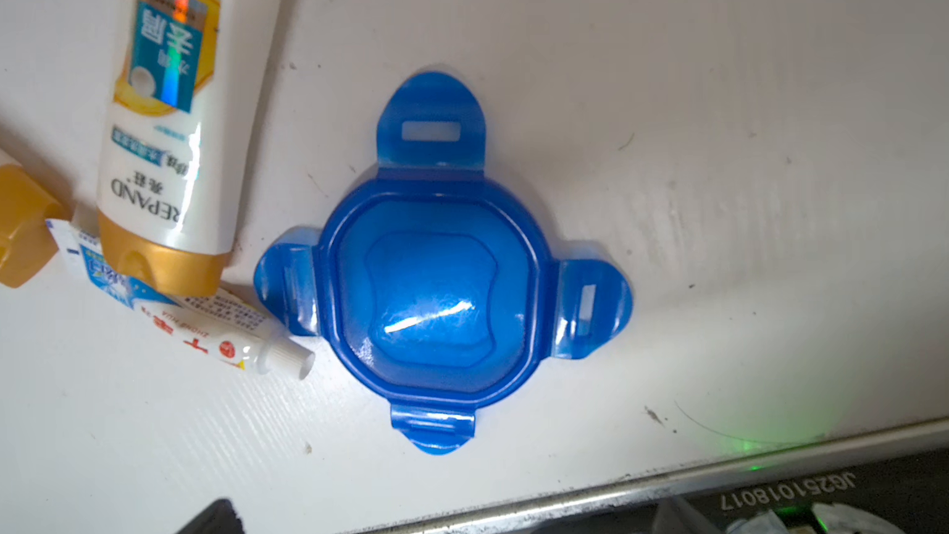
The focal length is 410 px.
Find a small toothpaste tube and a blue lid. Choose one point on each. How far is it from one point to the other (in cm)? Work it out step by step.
Small toothpaste tube: pixel (218, 327), depth ≈ 15.2 cm
Blue lid: pixel (433, 288), depth ≈ 14.5 cm
Difference across the image ≈ 8.0 cm
Depth difference = 15.2 - 14.5 = 0.7 cm
Total distance = √(difference across the image² + depth difference²) = √(8.0² + 0.7²) = 8.0 cm
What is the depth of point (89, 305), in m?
0.178
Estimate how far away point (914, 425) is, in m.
0.145
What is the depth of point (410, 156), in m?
0.134
